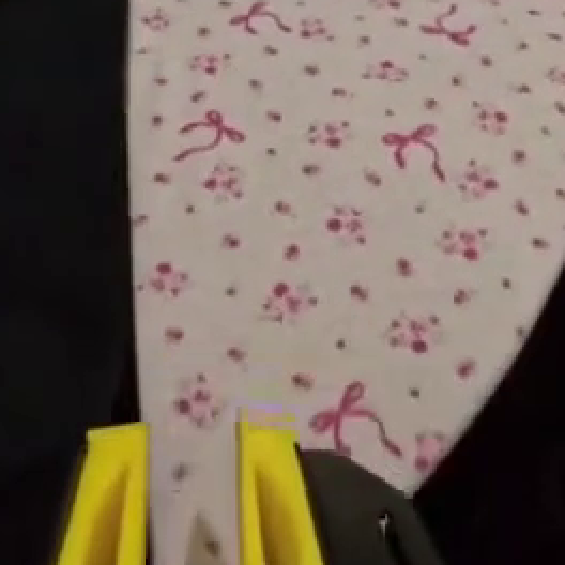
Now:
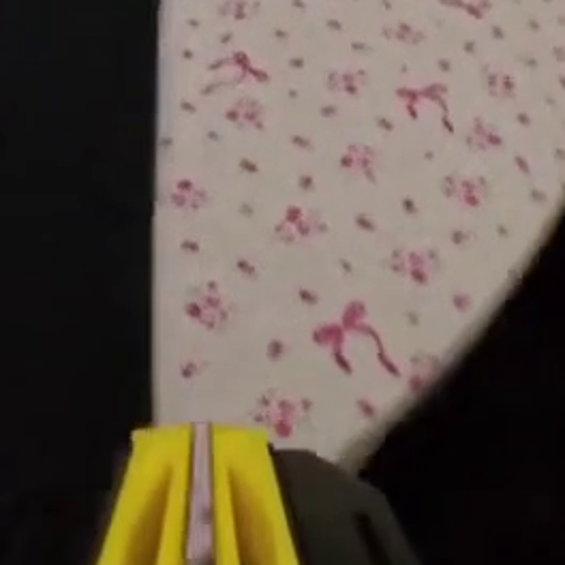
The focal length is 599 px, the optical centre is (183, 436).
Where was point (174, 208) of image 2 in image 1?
[154, 294]
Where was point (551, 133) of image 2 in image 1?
[550, 169]
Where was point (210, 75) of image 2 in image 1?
[184, 140]
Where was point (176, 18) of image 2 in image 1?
[144, 79]
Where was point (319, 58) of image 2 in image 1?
[298, 110]
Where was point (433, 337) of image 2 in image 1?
[438, 412]
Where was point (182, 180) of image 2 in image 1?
[161, 262]
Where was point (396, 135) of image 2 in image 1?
[386, 189]
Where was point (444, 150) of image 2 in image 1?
[437, 201]
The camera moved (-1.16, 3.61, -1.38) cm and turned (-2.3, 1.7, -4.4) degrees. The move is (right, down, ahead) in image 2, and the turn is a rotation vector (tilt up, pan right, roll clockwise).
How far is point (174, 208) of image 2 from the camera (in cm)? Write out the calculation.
Same point in image 1: (154, 294)
Lens distortion: too large to triangulate
Estimated depth ≈ 30.6 cm
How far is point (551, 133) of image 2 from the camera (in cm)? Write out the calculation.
Same point in image 1: (550, 169)
Lens distortion: too large to triangulate
Estimated depth ≈ 28.7 cm
